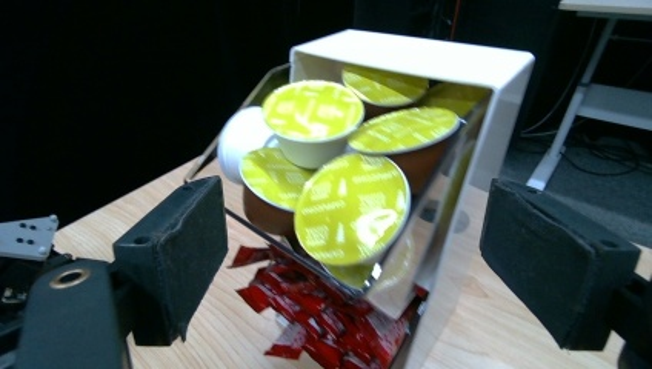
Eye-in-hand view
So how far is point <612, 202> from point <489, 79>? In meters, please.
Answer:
1.640 meters
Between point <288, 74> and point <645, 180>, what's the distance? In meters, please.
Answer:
1.904 meters
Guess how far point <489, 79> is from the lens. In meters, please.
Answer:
0.164 meters
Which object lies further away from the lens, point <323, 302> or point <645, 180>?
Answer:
Point <645, 180>
